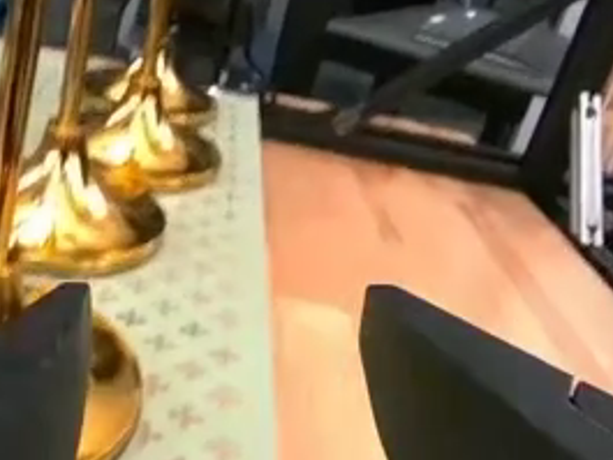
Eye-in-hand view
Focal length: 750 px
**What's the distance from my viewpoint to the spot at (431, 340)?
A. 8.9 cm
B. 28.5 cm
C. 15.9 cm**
A

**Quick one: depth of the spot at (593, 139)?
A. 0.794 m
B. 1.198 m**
A

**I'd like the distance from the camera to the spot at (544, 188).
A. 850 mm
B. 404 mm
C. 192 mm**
A

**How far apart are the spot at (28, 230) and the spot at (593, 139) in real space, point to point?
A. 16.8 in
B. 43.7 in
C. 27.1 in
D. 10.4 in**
C

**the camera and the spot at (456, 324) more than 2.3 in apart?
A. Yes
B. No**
A

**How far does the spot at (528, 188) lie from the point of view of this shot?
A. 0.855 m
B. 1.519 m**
A

